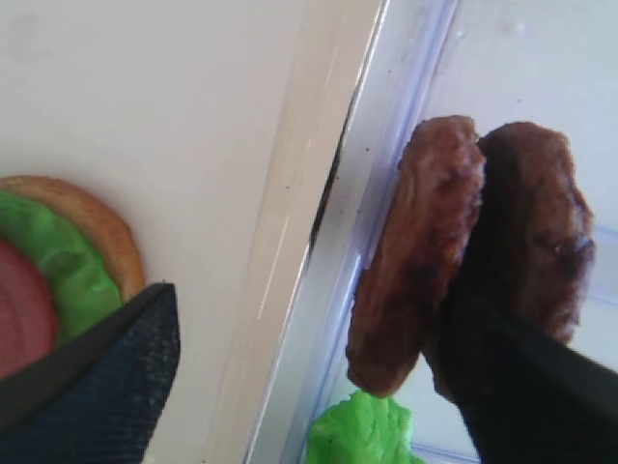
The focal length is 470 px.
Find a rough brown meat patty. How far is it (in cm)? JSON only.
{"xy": [432, 217], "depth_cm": 11.2}
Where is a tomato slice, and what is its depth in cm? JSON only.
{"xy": [29, 321], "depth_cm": 17.9}
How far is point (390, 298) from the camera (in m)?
0.117
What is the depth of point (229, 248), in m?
0.205
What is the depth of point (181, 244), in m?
0.204
